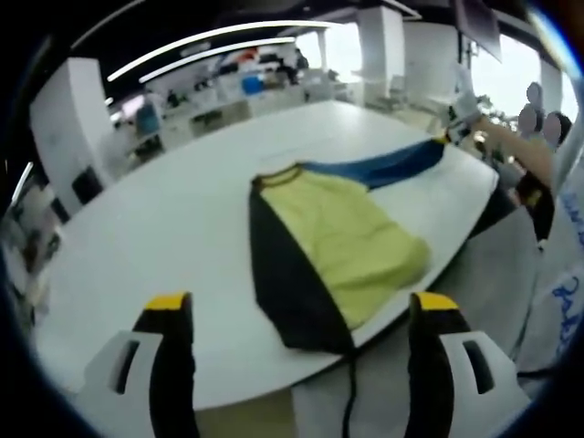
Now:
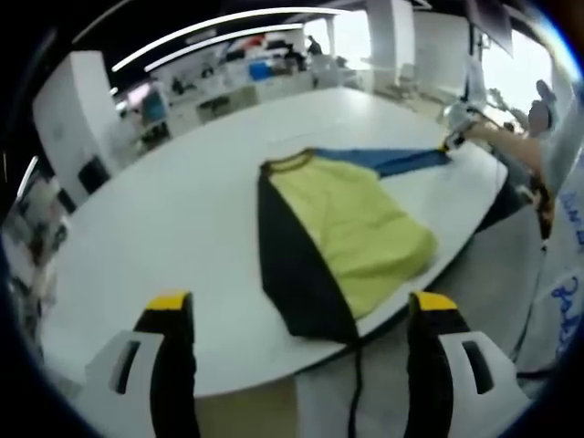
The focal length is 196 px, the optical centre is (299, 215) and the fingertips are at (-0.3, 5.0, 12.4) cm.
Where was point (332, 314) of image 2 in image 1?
[327, 325]
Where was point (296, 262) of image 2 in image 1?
[288, 274]
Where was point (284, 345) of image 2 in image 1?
[279, 356]
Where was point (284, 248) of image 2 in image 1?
[276, 261]
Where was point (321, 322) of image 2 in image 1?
[316, 333]
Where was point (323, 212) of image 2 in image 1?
[314, 225]
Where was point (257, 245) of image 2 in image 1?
[250, 259]
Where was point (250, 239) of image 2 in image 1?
[243, 252]
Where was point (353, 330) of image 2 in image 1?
[348, 340]
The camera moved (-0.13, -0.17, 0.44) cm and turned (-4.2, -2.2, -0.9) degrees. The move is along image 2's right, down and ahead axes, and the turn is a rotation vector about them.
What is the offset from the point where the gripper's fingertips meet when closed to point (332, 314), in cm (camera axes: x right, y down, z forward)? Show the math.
Match in image 1: (327, 325)
Lens distortion: too large to triangulate
Estimated depth ≈ 23.2 cm
Right of the camera ≈ 4.3 cm
Down from the camera ≈ 13.0 cm
Offset = (right, down, depth) − fingertips = (4.3, 13.0, 23.2) − (-0.3, 5.0, 12.4) = (4.6, 8.0, 10.8) cm
Would the fingertips close on that exact spot? no
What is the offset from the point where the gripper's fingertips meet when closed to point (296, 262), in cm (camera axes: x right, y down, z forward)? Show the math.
Match in image 1: (288, 274)
Lens distortion: small
Corrected for the turn = (288, 274) rotated by (4.2, 2.2, 0.9) degrees = (295, 258)
Disparity in y = 258 − 262 = -4 px, too small to triangulate
Estimated depth ≈ 28.9 cm
Right of the camera ≈ -0.6 cm
Down from the camera ≈ 7.0 cm
Offset = (right, down, depth) − fingertips = (-0.6, 7.0, 28.9) − (-0.3, 5.0, 12.4) = (-0.3, 2.0, 16.5) cm
Would the fingertips close on that exact spot? no
